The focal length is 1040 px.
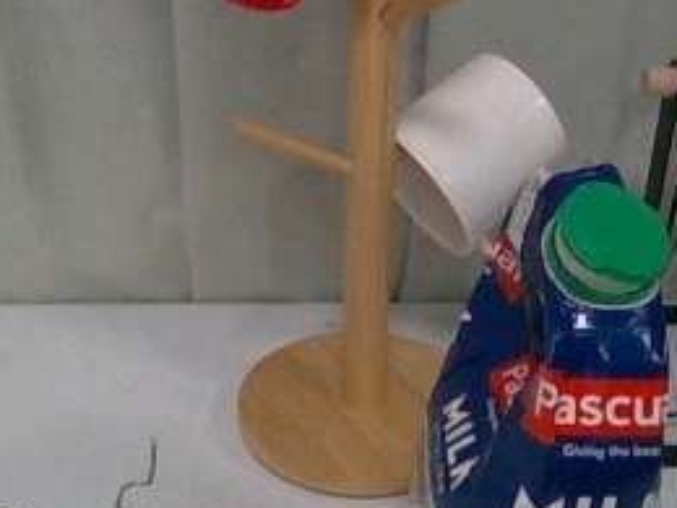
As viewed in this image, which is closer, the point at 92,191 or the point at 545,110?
the point at 545,110

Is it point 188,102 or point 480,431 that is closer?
point 480,431

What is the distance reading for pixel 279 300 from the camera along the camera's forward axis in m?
0.627

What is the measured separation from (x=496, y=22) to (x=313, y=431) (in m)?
0.217

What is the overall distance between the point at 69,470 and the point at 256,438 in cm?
9.1

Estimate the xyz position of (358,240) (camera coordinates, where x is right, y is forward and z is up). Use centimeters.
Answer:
(0.9, 46.5, 0.5)

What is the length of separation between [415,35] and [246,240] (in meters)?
0.150

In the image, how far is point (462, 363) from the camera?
1.128ft

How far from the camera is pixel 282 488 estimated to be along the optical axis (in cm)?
48.3

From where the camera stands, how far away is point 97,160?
55.2 centimetres

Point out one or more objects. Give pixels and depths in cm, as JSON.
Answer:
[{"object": "milk", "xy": [542, 498], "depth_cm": 28.1}]

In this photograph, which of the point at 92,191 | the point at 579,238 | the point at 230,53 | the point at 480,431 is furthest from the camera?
the point at 92,191

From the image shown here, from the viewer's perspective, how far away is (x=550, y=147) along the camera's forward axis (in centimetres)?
47.1

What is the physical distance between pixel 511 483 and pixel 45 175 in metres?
0.354

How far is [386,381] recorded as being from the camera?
20.95 inches

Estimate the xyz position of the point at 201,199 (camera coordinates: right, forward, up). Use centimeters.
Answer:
(-7.3, 56.1, 2.9)

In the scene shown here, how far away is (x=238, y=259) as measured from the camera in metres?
0.595

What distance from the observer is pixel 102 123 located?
54.0 centimetres
